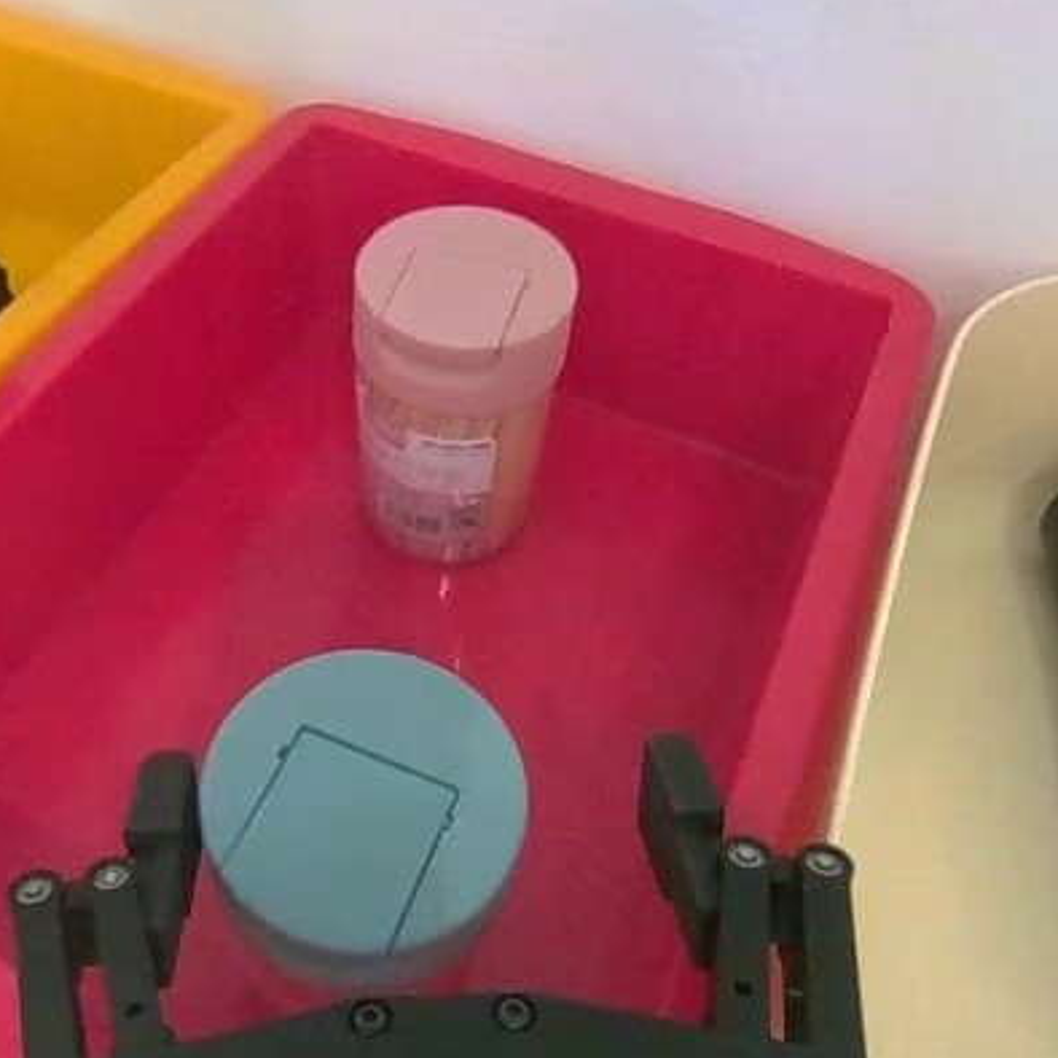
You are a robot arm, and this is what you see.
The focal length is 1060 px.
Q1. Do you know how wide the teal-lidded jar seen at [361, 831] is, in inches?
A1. 2.0 inches

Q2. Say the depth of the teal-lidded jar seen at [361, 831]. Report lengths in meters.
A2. 0.154 meters

